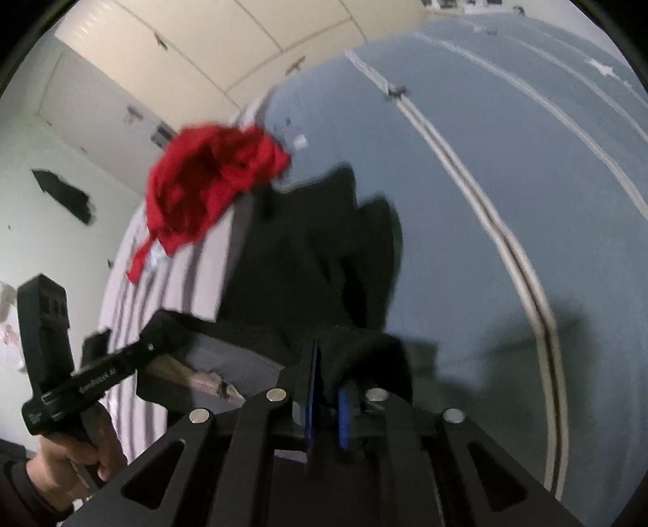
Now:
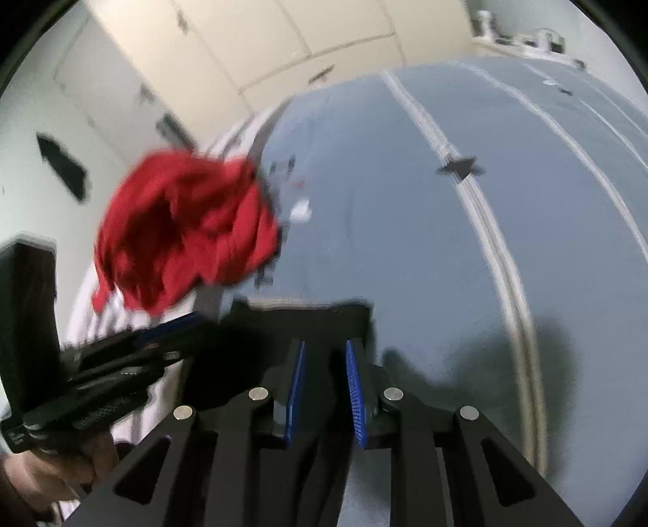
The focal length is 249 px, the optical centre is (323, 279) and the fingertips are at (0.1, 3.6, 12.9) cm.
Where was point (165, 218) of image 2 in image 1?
[206, 160]
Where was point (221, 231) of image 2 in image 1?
[249, 158]
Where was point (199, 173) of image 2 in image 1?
[227, 130]
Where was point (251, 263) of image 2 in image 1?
[273, 171]
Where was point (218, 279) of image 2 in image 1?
[252, 184]
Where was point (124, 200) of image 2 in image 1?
[173, 152]
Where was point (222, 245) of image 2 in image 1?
[252, 165]
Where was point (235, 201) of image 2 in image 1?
[255, 142]
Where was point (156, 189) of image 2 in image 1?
[200, 141]
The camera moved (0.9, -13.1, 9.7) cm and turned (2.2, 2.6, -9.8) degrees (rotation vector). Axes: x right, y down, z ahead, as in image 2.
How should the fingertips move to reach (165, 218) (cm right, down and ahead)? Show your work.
In image 1: (206, 160)
Lens distortion: too large to triangulate
Depth ≈ 21.6 cm
Right of the camera ≈ -16.4 cm
Down from the camera ≈ -6.4 cm
Offset = (right, down, depth) - fingertips = (-16.4, -6.4, 21.6) - (0.1, 3.6, 12.9) = (-16.5, -10.0, 8.7) cm
Between the fingers? no
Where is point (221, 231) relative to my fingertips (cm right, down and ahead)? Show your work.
In image 1: (249, 158)
Lens distortion: too large to triangulate
Depth ≈ 22.7 cm
Right of the camera ≈ -10.0 cm
Down from the camera ≈ -4.8 cm
Offset = (right, down, depth) - fingertips = (-10.0, -4.8, 22.7) - (0.1, 3.6, 12.9) = (-10.1, -8.4, 9.8) cm
Between the fingers? no
